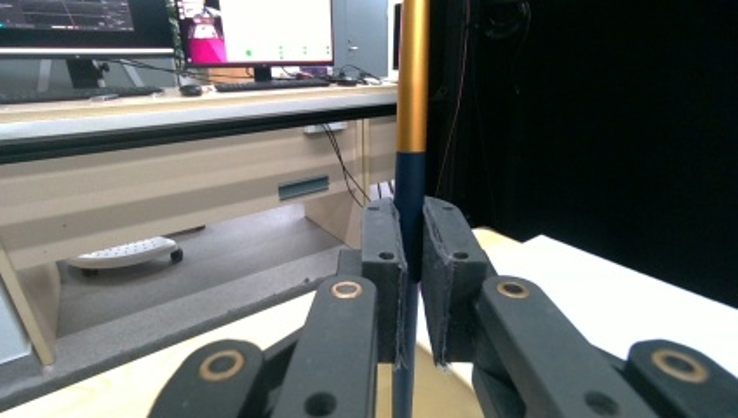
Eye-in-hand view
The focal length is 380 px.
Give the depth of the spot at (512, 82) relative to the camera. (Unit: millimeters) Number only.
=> 1310
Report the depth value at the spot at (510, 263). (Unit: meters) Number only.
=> 0.446
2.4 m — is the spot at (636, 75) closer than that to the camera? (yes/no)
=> yes
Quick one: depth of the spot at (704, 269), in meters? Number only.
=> 0.973
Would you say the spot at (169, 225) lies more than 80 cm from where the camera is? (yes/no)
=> yes
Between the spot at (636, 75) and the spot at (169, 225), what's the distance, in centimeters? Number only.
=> 145.9
